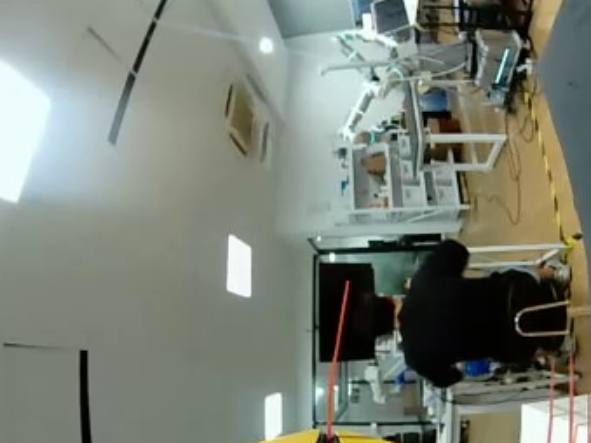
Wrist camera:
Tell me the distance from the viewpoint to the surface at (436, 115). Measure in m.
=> It's 4.7 m away.
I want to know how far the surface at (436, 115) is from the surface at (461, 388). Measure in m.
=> Just about 4.0 m.
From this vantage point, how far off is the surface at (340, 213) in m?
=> I'd estimate 4.9 m.
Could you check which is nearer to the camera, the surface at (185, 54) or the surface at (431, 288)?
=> The surface at (431, 288) is the nearer one.
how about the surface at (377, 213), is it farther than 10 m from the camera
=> no
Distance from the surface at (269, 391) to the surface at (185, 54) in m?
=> Around 3.9 m.
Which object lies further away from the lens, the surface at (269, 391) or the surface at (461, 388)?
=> It would be the surface at (269, 391).
